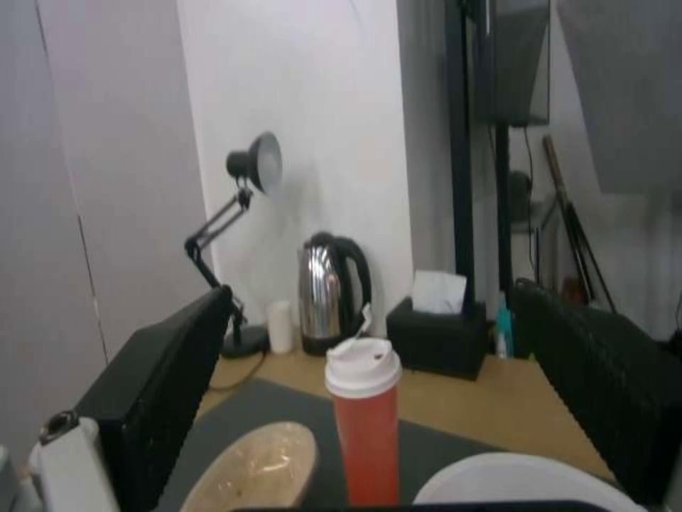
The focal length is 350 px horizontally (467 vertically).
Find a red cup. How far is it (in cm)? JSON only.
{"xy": [365, 428], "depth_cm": 37.3}
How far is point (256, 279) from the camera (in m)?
1.248
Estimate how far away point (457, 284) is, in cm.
76.1
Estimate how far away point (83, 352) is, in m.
1.127
